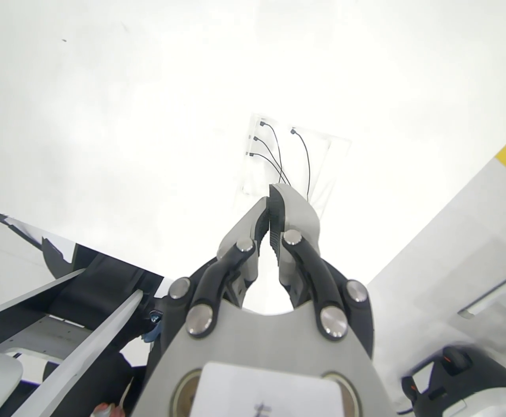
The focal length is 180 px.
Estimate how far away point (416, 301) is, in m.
1.19
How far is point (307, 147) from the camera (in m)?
0.20
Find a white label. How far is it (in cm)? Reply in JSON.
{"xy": [229, 390], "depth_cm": 4.3}
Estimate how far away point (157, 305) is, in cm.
71.0
